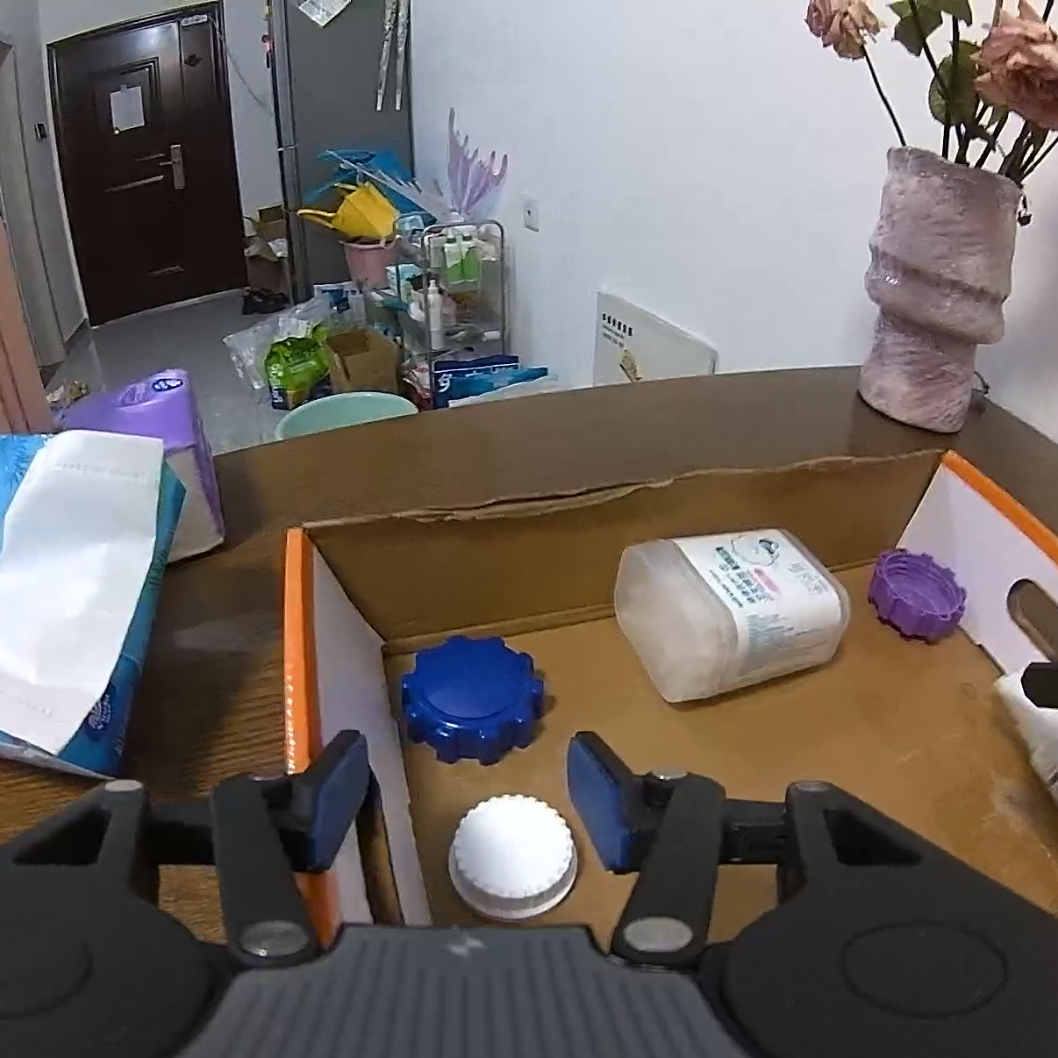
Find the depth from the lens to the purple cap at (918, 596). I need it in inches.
10.3 inches.
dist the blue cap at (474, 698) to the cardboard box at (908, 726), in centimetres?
18.5 centimetres.
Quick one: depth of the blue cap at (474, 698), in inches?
9.1 inches.
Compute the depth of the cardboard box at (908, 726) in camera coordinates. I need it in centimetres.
22.8 centimetres.
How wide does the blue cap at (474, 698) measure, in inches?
2.0 inches.
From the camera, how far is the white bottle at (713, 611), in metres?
0.225 metres.
